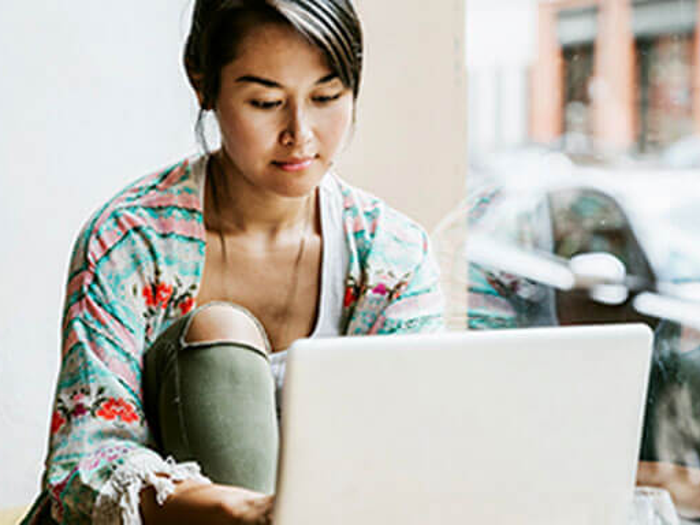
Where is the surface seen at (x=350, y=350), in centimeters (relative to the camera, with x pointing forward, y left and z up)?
(90, 0, -8)

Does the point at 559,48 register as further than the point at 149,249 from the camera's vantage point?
Yes

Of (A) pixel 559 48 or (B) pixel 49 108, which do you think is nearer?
(B) pixel 49 108

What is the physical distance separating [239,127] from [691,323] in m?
1.08

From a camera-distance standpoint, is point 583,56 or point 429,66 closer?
point 429,66

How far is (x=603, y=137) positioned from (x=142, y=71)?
1014 mm

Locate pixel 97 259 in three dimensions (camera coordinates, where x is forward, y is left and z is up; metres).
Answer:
(1.22, 0.30, 0.00)

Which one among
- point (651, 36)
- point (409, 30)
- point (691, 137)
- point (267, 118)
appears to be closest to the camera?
point (267, 118)

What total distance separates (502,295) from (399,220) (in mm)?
473

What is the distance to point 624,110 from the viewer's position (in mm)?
2313

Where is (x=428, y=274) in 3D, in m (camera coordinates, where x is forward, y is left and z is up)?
(1.40, -0.11, -0.02)

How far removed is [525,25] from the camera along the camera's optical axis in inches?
82.9

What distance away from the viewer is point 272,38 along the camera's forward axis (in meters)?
1.16

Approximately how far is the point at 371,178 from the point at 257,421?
500mm

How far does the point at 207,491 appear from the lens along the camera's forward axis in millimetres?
1010

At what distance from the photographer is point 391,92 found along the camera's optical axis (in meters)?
1.59

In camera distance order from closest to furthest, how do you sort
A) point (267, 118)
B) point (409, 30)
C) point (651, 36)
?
1. point (267, 118)
2. point (409, 30)
3. point (651, 36)

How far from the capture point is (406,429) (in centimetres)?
93

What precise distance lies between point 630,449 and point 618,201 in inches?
42.3

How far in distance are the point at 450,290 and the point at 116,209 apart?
616 millimetres

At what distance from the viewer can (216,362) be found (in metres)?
1.11

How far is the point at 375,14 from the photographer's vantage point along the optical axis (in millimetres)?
1507

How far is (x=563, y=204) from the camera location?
1942 millimetres
